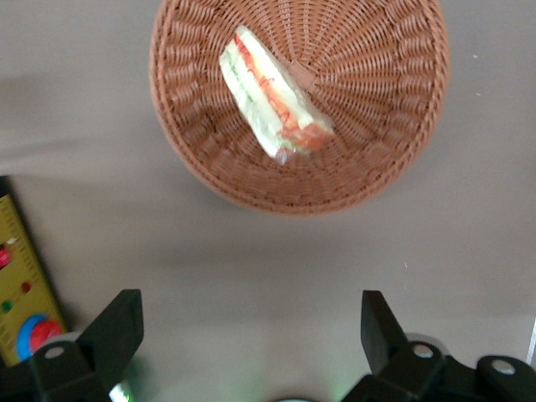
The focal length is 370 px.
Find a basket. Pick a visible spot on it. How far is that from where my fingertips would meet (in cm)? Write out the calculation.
Where the fingertips would meet: pixel (255, 295), depth ≈ 16.3 cm
Basket: pixel (347, 12), depth ≈ 38.1 cm
Forward = object depth − fingertip depth = 38.1 − 16.3 = 21.8 cm
Right of the fingertips ≈ 7.9 cm
Down from the fingertips ≈ -22.0 cm
Straight-line distance = √(forward² + right² + down²) = √(21.8² + 7.9² + (-22.0)²) = 32.0 cm
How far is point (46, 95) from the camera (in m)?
0.429
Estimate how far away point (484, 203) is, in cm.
46.9
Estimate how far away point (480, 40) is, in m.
0.399
